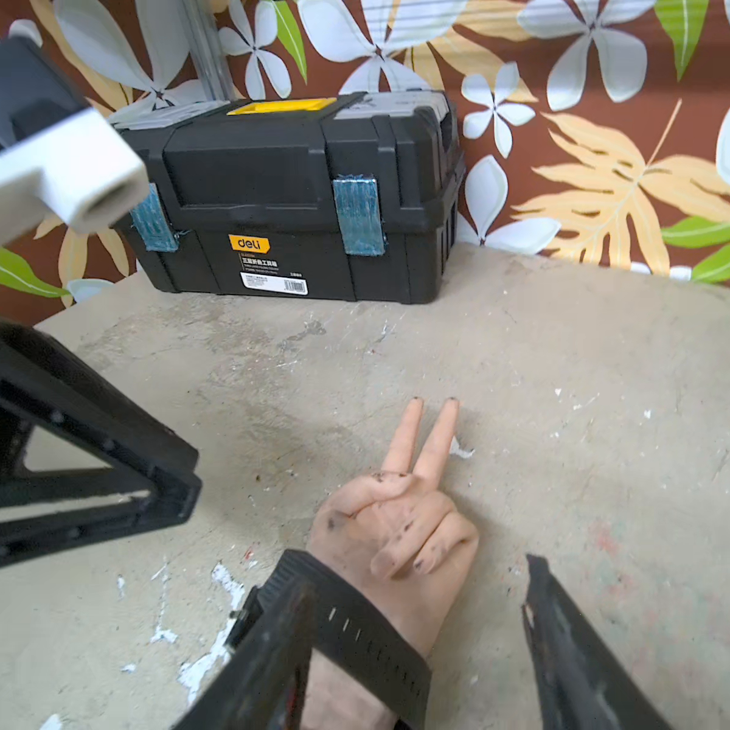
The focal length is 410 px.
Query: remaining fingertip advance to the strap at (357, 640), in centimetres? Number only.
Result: 3.3
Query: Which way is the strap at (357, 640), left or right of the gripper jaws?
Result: left
